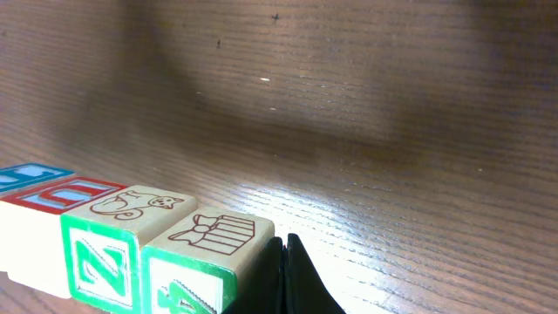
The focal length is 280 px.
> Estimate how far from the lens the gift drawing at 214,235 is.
About 9.0cm.
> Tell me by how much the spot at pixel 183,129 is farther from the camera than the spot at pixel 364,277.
About 3.2cm.
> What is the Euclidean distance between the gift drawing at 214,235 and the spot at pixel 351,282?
About 9.4cm.
